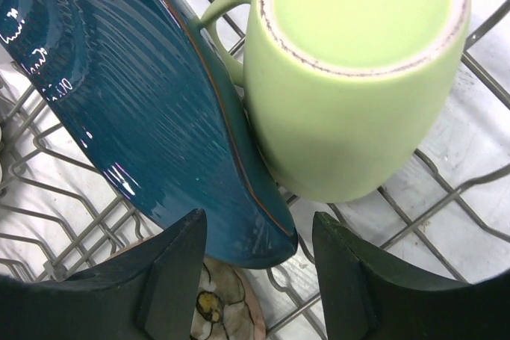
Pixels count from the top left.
The side of the gripper that the light green mug at <345, 72> is on is the right.
The lateral move that lines the hand up with the blue dish at <119, 59> is 64 mm to the left.
With respect to the gripper tips, the lateral displacement of the dish rack at <475, 213> is 123 mm to the right.
For the fingertips to be even with the dish rack at <475, 213>, the arm must advance 20 mm.
Moving straight along its axis, the tool tip reaches the level of the blue dish at <119, 59> after 54 mm.
